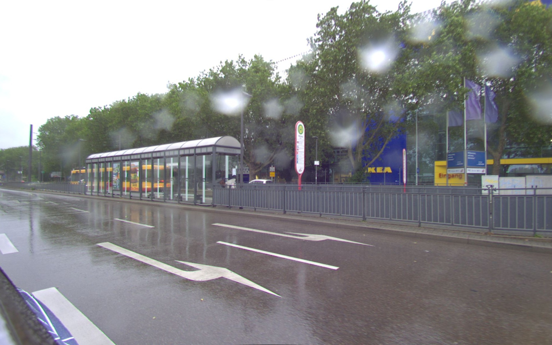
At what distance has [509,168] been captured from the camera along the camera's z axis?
44.9 meters

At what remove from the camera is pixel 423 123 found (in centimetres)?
3428

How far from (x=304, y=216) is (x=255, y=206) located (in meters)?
2.32

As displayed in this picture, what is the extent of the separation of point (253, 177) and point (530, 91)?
3383 cm

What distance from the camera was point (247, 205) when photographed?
431 inches

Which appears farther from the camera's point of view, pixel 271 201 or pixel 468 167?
pixel 468 167

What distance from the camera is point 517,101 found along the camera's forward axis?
1119 inches

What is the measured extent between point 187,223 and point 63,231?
19.6ft

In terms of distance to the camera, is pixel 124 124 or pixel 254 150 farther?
pixel 124 124

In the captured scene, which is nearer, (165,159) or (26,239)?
(26,239)

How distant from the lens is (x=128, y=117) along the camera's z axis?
2223 inches

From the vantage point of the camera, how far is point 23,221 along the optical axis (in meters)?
10.1

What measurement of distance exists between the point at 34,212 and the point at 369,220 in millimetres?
14824

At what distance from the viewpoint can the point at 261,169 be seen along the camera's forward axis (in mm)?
44969

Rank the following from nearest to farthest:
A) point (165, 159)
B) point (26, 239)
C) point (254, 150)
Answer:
point (26, 239), point (165, 159), point (254, 150)

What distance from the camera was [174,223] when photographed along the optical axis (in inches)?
625

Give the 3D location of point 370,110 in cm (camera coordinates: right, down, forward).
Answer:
(996, -598, 2887)

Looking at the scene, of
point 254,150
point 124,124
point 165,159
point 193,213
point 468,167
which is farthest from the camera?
point 124,124

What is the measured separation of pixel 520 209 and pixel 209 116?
37640 millimetres

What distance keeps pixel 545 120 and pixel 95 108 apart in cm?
7035

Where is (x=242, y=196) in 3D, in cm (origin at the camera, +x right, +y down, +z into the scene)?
(-113, 95, 1119)

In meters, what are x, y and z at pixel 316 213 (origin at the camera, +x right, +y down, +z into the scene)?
(1.40, 1.28, 8.97)

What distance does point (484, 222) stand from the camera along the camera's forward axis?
6.25 meters
